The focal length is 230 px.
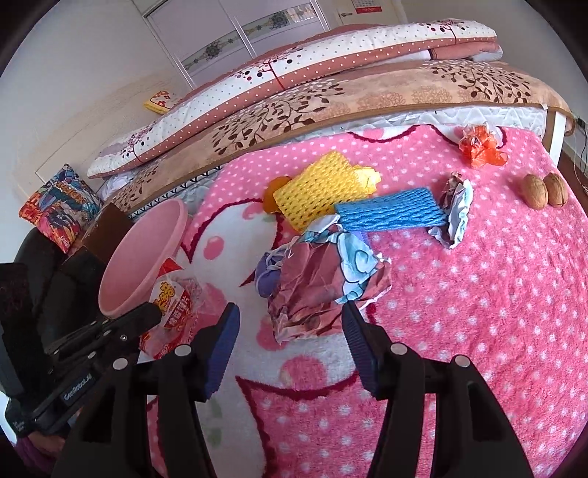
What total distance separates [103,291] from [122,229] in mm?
381

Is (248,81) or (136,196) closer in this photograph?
(248,81)

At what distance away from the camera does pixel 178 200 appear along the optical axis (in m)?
0.32

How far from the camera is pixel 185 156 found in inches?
22.02

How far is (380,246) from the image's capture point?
176 mm

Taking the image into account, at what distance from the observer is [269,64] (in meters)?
0.51

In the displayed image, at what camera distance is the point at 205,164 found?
0.49 meters

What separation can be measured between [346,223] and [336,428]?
14.1cm

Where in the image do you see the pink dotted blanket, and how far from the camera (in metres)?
(478,294), 0.119 metres

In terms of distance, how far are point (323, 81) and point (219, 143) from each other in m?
0.34

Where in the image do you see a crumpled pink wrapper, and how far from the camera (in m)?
[312,294], 0.126 m

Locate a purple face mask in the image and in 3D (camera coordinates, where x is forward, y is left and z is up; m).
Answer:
(266, 276), at (0.182, 0.020, -0.022)

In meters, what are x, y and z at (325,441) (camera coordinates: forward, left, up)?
(0.103, -0.021, -0.120)

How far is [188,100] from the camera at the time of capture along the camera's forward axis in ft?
2.07

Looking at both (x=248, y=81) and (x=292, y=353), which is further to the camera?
(x=248, y=81)

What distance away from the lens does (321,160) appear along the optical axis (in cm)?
19.8

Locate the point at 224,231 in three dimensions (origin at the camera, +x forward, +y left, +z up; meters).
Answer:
(0.267, 0.082, 0.022)

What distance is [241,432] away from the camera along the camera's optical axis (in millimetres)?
122

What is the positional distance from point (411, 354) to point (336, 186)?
164mm

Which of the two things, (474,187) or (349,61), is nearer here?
(474,187)
